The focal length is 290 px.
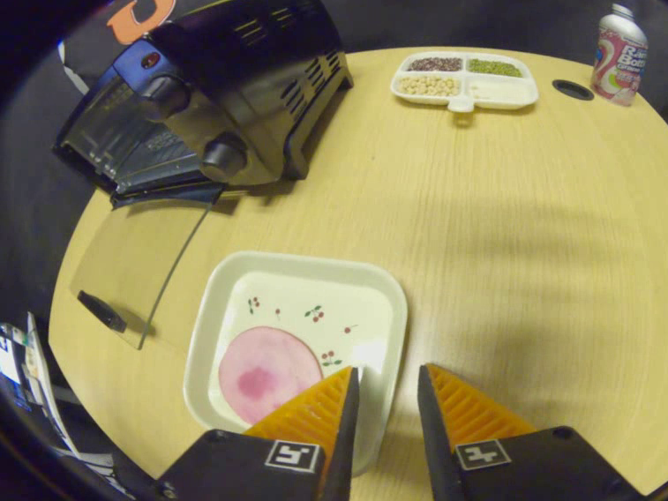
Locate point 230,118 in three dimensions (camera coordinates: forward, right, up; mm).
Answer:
(150, -69, 93)

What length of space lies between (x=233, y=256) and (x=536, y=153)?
250 mm

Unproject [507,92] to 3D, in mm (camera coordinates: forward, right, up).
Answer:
(188, 155, 178)

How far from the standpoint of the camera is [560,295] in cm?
11.8

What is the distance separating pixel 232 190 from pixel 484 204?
21.9 cm

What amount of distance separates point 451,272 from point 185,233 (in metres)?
0.254

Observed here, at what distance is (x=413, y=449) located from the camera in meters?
0.111

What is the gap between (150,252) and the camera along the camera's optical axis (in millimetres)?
281

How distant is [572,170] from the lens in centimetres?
14.5

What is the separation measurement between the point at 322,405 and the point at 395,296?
0.077 metres

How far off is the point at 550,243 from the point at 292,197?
0.195 metres

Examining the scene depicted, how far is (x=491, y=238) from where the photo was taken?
15.0 centimetres

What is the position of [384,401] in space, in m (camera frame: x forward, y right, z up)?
(0.127, 0.023, -0.091)

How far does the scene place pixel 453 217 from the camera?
6.56 inches

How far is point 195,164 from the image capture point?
0.233 meters

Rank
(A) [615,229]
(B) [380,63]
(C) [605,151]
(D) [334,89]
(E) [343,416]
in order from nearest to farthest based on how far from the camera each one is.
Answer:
(E) [343,416], (A) [615,229], (C) [605,151], (D) [334,89], (B) [380,63]

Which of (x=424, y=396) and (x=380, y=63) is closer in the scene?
(x=424, y=396)

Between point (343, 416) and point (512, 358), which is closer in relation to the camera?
point (343, 416)

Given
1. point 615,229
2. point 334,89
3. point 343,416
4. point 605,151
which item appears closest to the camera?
point 343,416

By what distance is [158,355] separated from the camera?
0.700 ft

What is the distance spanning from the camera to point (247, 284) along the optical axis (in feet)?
0.664

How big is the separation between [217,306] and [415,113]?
0.254 meters

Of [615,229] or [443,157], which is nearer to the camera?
[615,229]
